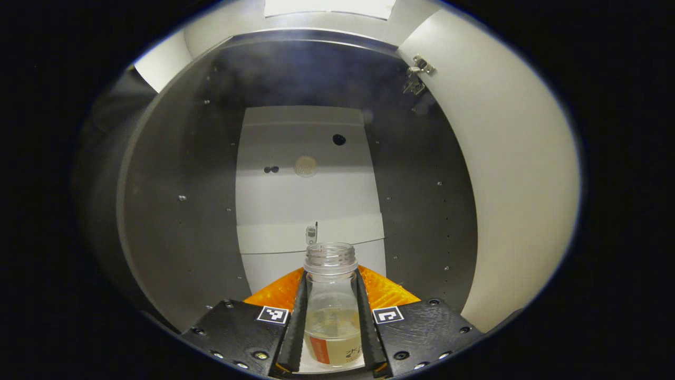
The estimated depth of the metal hinge @ (418,73) from the camera is 20 cm.
Of the point at (343,135) and the point at (226,81), the more distant from the viewpoint is the point at (343,135).
The estimated depth of the point at (217,274) from the camera is 19 cm.
Along the camera's viewing axis, the point at (333,267) is 11 cm out.
The camera depth at the point at (223,85) is 21 cm.
The distance from the camera to the point at (334,165) exceeds that to the point at (472,203) by 23 cm.
